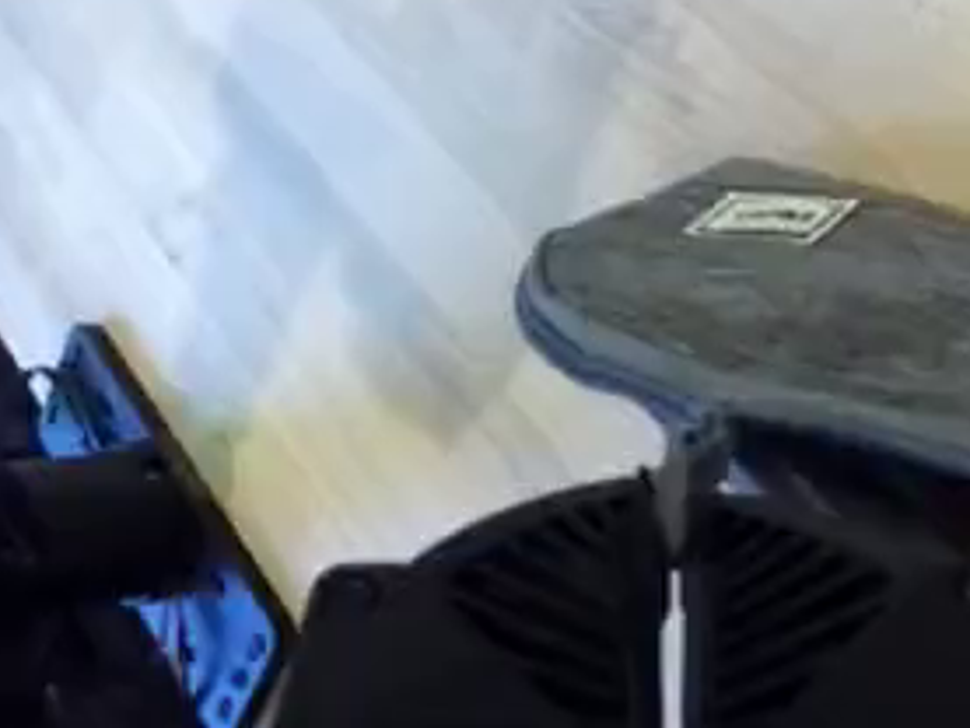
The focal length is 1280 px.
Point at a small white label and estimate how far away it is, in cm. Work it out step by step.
Pixel: (758, 215)
Endpoints: (706, 212), (842, 221)
Size in the image = √((842 − 706)² + (221 − 212)²) = 136 px
Physical size ≈ 3.2 cm
Depth = focal length × physical size / size in the image = 1280 × 3.2 / 136 = 30.1 cm
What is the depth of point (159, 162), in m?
0.554
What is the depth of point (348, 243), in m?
0.471
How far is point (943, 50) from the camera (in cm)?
31.6
